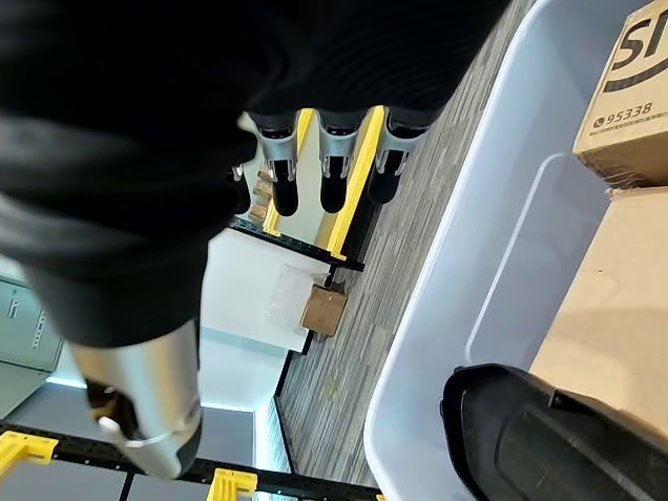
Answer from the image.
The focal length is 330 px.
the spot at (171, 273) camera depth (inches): 2.3
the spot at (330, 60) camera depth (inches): 2.8
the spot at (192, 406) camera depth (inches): 3.0
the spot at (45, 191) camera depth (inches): 1.8
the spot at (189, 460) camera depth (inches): 3.2
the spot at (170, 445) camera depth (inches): 2.9
